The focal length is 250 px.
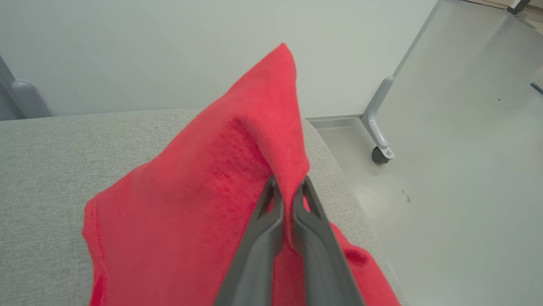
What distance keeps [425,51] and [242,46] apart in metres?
1.557

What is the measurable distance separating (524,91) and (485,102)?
484 millimetres

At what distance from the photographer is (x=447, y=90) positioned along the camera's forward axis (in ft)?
4.645

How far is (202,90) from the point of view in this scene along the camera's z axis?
64.2cm

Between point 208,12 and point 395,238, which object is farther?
point 395,238

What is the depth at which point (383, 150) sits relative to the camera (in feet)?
3.200

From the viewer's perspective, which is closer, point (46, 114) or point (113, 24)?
point (113, 24)

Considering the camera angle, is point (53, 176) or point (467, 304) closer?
point (53, 176)

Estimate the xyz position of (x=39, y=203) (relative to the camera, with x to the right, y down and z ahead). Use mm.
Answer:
(-223, 48, 240)

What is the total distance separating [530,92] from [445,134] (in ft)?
3.472

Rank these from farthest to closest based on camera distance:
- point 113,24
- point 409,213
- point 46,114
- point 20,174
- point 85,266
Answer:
point 409,213 > point 46,114 > point 113,24 > point 20,174 > point 85,266

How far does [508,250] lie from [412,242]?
38.3 centimetres

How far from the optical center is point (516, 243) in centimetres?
83.0

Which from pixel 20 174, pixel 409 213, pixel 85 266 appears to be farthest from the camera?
pixel 409 213

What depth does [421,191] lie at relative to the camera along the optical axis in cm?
90.3

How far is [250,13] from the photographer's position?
1.752 ft

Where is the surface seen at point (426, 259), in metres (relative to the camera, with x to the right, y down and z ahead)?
(0.455, 0.312, 0.723)

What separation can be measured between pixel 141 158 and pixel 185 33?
341 millimetres

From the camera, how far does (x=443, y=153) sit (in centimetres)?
108.1

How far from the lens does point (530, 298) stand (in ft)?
2.284

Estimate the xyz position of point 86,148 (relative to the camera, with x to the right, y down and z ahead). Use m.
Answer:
(-0.214, -0.005, 0.295)

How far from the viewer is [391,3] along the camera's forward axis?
603 millimetres

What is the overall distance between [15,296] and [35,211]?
0.076 meters
